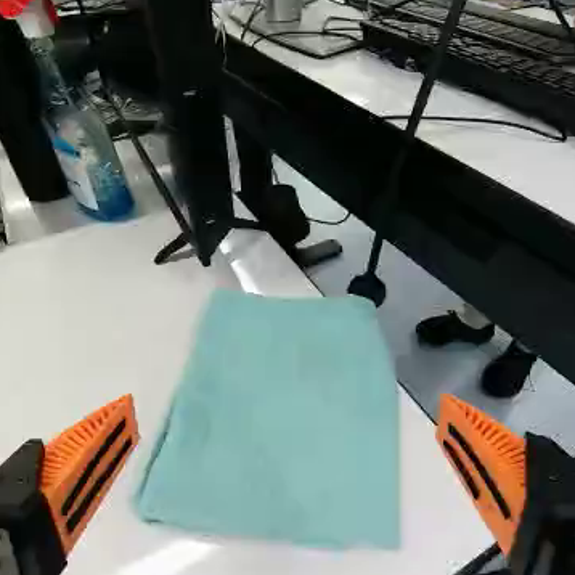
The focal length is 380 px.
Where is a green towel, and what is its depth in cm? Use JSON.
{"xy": [278, 440], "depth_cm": 31.4}
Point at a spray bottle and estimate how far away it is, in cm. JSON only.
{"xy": [82, 143], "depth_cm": 46.5}
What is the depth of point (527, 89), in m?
0.372
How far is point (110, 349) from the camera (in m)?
0.391
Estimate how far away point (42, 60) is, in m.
0.413
